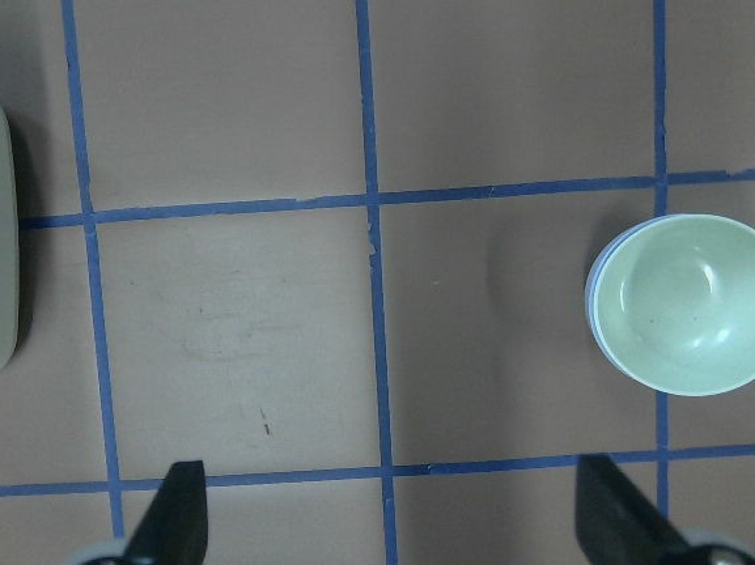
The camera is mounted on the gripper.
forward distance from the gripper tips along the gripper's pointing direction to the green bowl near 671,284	0.354 m
